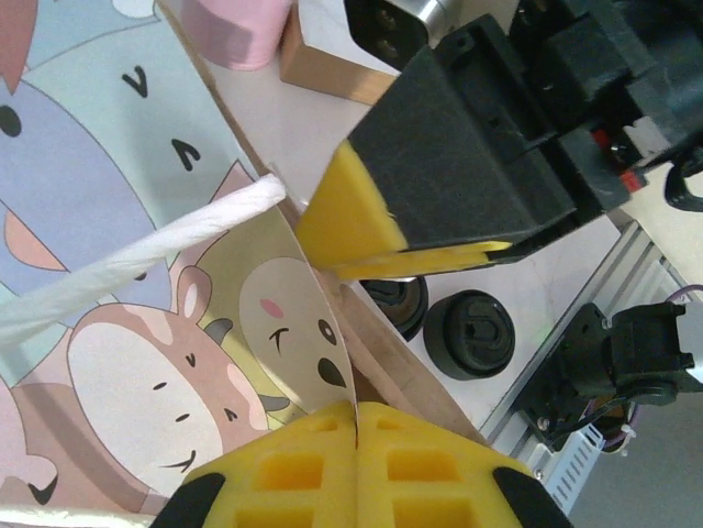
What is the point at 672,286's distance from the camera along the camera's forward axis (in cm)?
66.3

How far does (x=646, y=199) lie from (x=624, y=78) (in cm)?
67.7

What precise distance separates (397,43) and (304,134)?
0.307 metres

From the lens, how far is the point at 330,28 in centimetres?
49.4

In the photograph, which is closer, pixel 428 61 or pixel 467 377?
pixel 428 61

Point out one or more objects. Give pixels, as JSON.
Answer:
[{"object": "printed paper bag", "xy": [143, 330]}]

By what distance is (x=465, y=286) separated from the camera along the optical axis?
19.30 inches

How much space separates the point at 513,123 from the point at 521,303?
1.448 feet

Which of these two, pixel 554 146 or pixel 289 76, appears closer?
pixel 554 146

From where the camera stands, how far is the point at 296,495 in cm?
5.8

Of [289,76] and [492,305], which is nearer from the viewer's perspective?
[492,305]

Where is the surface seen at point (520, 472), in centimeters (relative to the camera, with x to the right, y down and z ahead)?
(2.4, 3.0, 6.2)

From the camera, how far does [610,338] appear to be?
0.433 m

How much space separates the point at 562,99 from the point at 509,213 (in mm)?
32

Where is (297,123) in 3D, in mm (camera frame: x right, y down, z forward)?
(-61, -154, 475)

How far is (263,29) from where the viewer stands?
430 mm

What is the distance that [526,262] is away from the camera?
0.545 m

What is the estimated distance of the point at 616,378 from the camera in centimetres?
41.5
